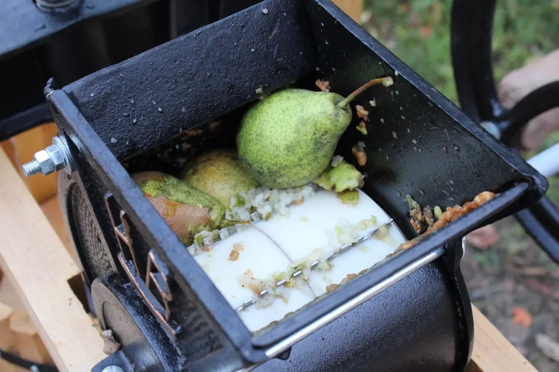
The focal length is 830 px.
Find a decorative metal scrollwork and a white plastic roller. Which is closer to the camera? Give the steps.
Decorative metal scrollwork: at (153, 271), depth: about 50.5 cm
White plastic roller: at (291, 250), depth: about 59.3 cm
Compare the depths: 50.5 < 59.3
Closer to the camera: decorative metal scrollwork
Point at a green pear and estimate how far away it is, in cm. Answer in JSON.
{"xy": [294, 134], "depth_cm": 59.9}
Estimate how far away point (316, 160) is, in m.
0.614
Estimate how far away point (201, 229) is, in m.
0.606
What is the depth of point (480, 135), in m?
0.530
